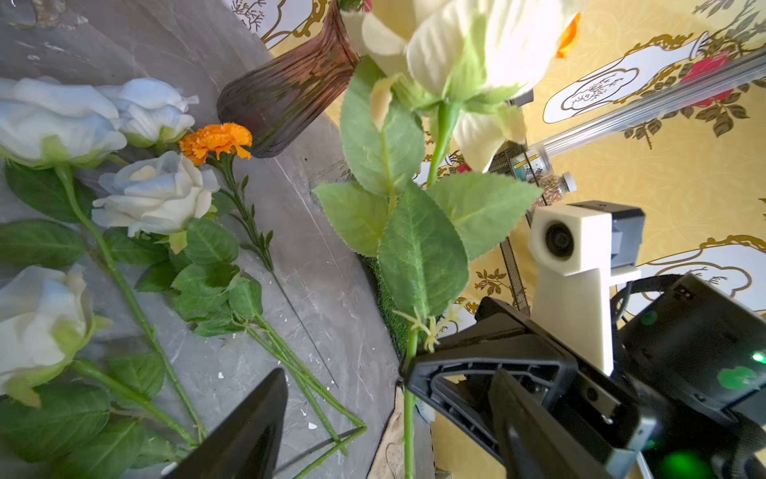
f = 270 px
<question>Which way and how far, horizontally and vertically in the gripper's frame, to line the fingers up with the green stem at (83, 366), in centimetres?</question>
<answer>Left: 20.1 centimetres, then down: 6.8 centimetres</answer>
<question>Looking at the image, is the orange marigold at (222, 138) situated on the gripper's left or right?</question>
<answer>Left</answer>
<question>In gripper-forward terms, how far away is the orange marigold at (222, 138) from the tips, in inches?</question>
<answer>9.7 inches</answer>
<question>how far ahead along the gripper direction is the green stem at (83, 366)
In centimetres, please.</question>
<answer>5.9 centimetres</answer>
